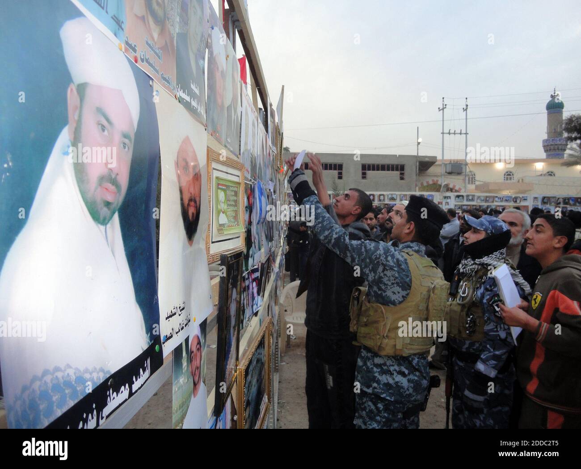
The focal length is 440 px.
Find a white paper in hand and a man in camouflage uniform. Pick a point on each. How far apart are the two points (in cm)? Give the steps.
White paper in hand: at (507, 292), depth ≈ 184.8 cm
Man in camouflage uniform: at (389, 290), depth ≈ 172.0 cm
Offset in the image plane ≈ 52.5 cm
Depth offset = 184.8 - 172.0 = 12.8 cm
Total distance = √(offset in the image plane² + depth offset²) = √(52.5² + 12.8²) = 54.0 cm
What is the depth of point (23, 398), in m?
0.62
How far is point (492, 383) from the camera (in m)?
2.01
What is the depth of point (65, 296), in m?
0.66
